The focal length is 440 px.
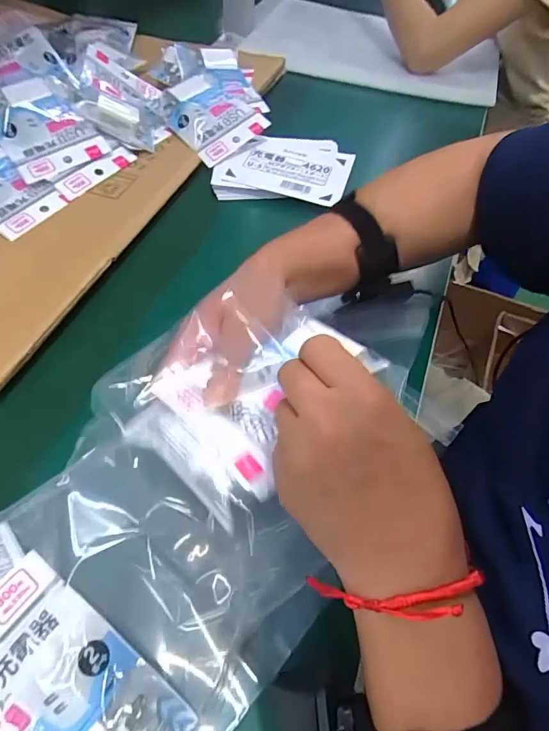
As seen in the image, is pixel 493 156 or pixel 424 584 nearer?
pixel 424 584

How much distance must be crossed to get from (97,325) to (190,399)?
18.9 cm

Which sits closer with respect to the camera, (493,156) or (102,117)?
(493,156)

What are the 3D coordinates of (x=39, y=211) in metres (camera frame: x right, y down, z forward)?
(-0.247, -0.162, 0.456)

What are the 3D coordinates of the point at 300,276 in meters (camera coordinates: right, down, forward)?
(0.020, -0.067, 0.329)

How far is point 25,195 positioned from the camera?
1.531ft

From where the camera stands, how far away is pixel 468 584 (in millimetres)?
185

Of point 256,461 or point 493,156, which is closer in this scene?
point 256,461

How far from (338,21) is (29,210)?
0.751 m

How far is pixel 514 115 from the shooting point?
2.594 feet

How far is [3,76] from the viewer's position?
52.8 centimetres

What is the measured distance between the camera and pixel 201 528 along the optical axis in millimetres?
289

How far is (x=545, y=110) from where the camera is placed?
75.9 cm

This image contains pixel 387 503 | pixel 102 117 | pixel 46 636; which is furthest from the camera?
pixel 102 117

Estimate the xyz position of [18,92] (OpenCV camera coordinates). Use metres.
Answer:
(-0.293, -0.313, 0.498)

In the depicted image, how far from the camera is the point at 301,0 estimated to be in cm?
82.3

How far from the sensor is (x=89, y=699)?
22.7 centimetres

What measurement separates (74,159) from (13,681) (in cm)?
48.2

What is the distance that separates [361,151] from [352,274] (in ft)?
1.444

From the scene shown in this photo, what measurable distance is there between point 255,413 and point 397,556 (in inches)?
4.86

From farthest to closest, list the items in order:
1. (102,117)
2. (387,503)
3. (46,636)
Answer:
(102,117) > (46,636) > (387,503)

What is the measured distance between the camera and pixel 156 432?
10.03 inches

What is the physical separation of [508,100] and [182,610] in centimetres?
98.0
